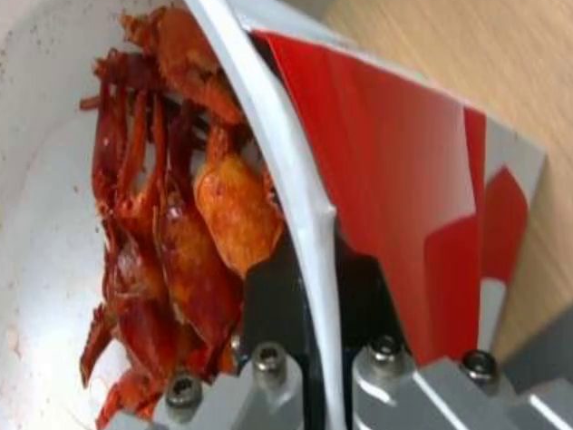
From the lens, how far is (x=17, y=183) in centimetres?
20.4

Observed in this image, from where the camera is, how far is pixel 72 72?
189 millimetres

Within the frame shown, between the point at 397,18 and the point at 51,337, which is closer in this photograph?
the point at 51,337

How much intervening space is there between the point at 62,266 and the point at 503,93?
356mm

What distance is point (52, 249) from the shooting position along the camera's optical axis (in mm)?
207

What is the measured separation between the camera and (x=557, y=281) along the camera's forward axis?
13.68 inches

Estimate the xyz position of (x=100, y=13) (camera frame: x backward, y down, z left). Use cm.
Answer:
(-17.7, -6.2, 7.6)

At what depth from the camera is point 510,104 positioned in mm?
382

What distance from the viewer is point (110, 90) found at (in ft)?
0.620

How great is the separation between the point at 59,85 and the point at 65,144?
20 millimetres

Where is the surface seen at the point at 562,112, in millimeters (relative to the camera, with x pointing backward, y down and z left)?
(-355, -60, -217)

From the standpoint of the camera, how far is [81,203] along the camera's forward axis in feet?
0.666

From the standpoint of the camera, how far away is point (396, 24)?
1.490 ft

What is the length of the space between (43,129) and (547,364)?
36.2 cm

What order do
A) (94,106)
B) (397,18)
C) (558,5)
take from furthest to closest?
(397,18)
(558,5)
(94,106)

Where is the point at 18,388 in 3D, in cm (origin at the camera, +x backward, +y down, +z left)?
(-20.9, 6.3, 13.0)

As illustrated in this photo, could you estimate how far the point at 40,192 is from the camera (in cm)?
20.4

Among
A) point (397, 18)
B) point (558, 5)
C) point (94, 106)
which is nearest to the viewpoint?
point (94, 106)

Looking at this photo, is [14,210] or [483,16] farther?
[483,16]

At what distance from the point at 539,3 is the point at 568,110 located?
2.78 inches

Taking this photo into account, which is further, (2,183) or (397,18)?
(397,18)
